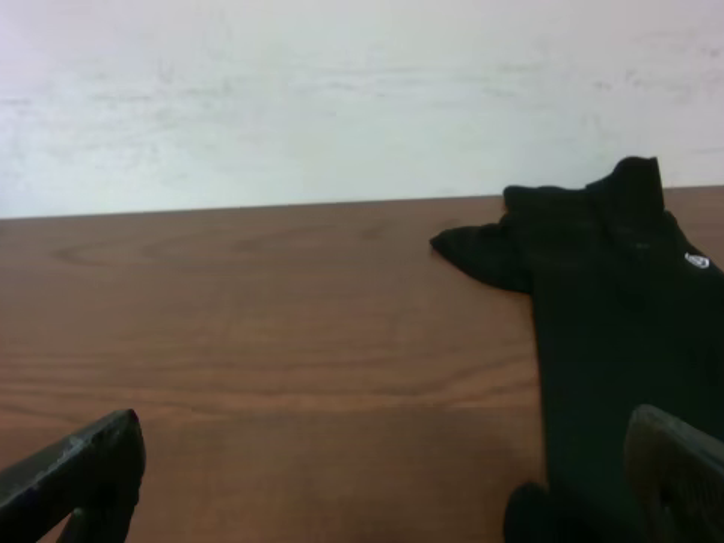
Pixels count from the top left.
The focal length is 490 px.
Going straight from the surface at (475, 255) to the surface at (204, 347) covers 10 inches.
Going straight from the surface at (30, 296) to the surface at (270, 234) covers 9 inches.
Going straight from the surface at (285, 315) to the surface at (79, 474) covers 14 inches.
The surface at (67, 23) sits 21 inches from the camera.
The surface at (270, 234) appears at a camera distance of 22 inches.
